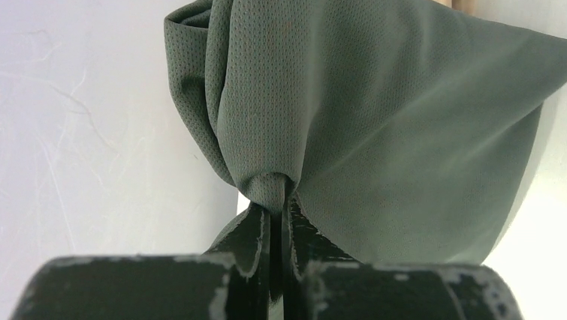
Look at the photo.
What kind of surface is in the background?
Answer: A plain, pale whitish surface
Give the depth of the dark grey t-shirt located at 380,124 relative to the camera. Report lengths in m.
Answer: The depth is 0.149m.
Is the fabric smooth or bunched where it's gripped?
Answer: Bunched up
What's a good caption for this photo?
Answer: A gripper pinches a piece of dark grey-green fabric above a pale surface.
